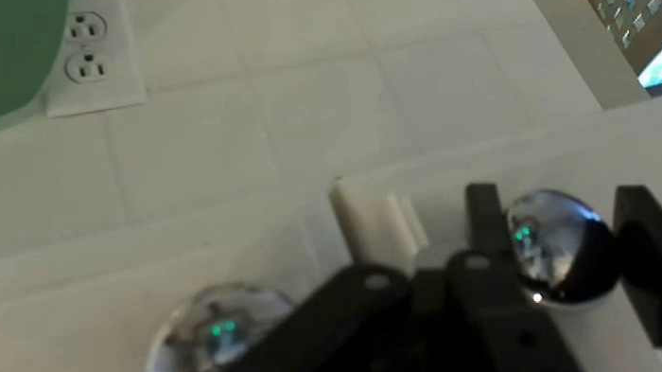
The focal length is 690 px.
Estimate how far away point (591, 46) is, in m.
0.669
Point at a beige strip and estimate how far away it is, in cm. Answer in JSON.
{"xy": [360, 223], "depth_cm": 17.1}
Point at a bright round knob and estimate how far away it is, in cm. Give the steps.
Pixel: (554, 249)
Edge pixels: (552, 189), (575, 304)
Apparent span = sqrt((575 - 552)^2 + (304 - 189)^2) = 117 px
Real span: about 2.9 cm
Depth = focal length * real span / apparent span = 690 * 2.9 / 117 = 17.1 cm
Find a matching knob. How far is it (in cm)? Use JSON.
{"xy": [209, 345], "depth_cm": 13.1}
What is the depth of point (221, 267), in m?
0.152
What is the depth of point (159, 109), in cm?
50.3
